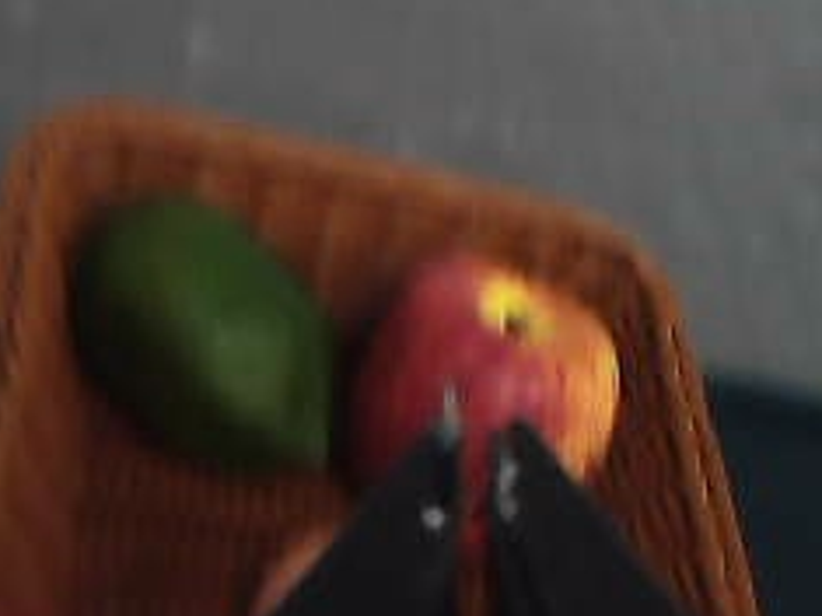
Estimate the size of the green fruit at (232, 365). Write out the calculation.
Actual span ≈ 8.3 cm
Edges: (98, 231), (323, 456)
Span in pixels = √((323 - 98)² + (456 - 231)²) = 318 px
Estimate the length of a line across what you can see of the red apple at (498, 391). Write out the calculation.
Actual span ≈ 6.6 cm
Edges: (369, 354), (614, 425)
Span in pixels = √((614 - 369)² + (425 - 354)²) = 255 px
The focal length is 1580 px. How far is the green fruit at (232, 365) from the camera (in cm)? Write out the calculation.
Distance from the camera = focal length × actual span / span in pixels = 1580 × 8.3 / 318 = 41.2 cm
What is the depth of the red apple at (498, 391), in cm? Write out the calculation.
Distance from the camera = focal length × actual span / span in pixels = 1580 × 6.6 / 255 = 40.9 cm
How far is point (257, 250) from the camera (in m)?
0.419
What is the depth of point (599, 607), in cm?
9.5
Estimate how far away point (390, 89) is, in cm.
60.7
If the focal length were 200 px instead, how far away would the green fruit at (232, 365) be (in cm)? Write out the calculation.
Distance from the camera = focal length × actual span / span in pixels = 200 × 8.3 / 318 = 5.2 cm
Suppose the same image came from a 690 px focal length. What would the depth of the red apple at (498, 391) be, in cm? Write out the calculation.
Distance from the camera = focal length × actual span / span in pixels = 690 × 6.6 / 255 = 17.9 cm
